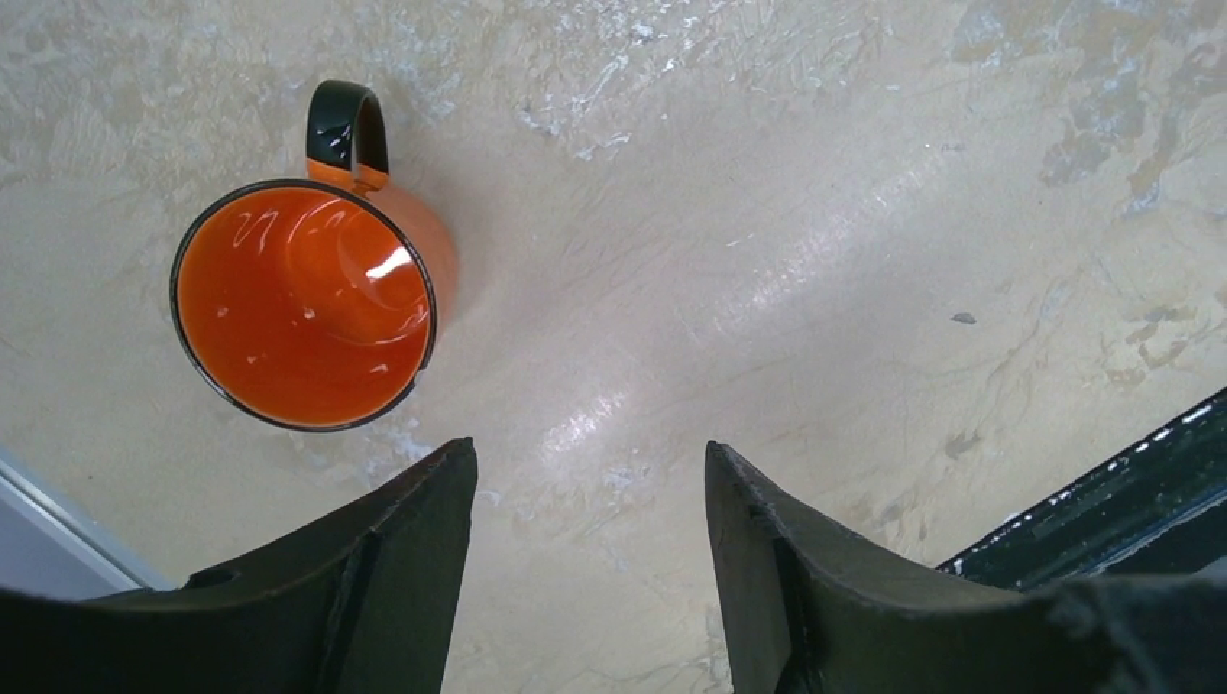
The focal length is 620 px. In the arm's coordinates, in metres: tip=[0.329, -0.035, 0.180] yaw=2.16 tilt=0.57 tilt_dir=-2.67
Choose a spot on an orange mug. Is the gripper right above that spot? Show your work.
Orange mug: at (304, 304)
Going straight down, the gripper lands at: (579, 309)
Offset right in the image ≈ -0.127 m
Offset up in the image ≈ 0.007 m
Image right, in the arm's axes = (cos(yaw), sin(yaw)) = (cos(2.16), sin(2.16)) = (-0.556, 0.831)
Image up, in the arm's axes = (-sin(yaw), cos(yaw)) = (-0.831, -0.556)
Move = offset right · image right + offset up · image up = -0.127 · (-0.556, 0.831) + 0.007 · (-0.831, -0.556) = (0.065, -0.109) m
New position = tip + move = (0.329, -0.035) + (0.065, -0.109) = (0.394, -0.144) m
Distance to move = √(0.065² + (-0.109)²) = 0.127 m
Lined up (within 0.02 m)? 0.127 ≥ 0.02, so no
